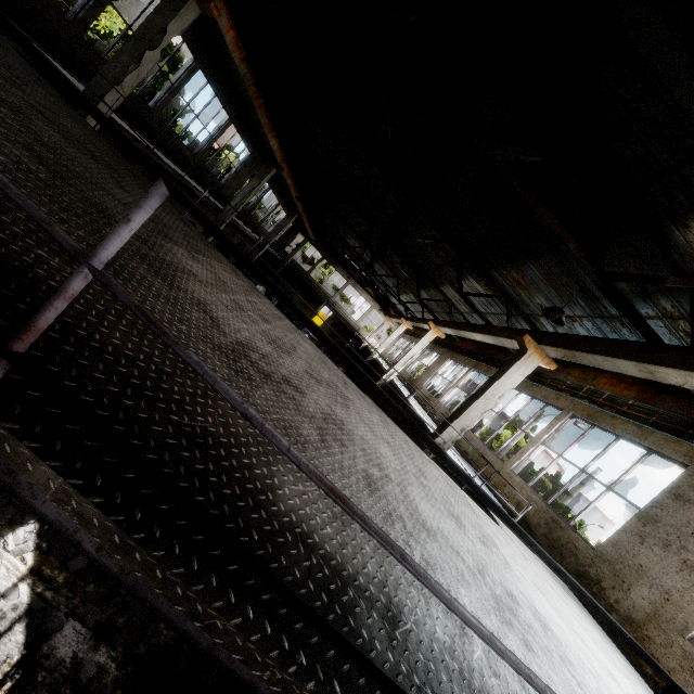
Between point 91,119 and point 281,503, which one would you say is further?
point 91,119

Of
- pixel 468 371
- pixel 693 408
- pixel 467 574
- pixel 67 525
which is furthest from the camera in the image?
pixel 468 371

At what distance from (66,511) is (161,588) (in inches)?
11.4

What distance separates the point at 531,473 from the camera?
3291 cm

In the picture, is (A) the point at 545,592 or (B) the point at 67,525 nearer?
(B) the point at 67,525

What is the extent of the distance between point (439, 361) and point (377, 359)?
5.39m

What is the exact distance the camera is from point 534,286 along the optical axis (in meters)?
10.9

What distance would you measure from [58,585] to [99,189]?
4.64 meters

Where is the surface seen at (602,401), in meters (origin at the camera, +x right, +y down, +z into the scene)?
(7.45, 1.60, 10.12)

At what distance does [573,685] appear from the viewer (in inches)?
99.6

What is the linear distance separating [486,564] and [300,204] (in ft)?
86.5

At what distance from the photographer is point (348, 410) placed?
3.86 m

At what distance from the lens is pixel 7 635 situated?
11.7 feet

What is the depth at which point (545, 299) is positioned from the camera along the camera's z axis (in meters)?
11.0

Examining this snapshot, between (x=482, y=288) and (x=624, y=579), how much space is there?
34.8 feet

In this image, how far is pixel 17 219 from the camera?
5.06 feet

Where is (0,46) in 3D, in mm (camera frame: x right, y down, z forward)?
(-4548, -3950, 4555)

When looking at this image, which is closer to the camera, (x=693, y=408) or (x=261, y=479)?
(x=261, y=479)

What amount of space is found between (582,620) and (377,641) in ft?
20.2

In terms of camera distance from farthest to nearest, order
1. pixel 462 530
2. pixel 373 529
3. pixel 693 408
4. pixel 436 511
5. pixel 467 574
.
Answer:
pixel 693 408, pixel 462 530, pixel 436 511, pixel 467 574, pixel 373 529

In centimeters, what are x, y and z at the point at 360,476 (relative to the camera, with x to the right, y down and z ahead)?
(10, 92, 245)

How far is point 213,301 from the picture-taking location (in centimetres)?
298

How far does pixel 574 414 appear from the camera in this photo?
10.8 meters
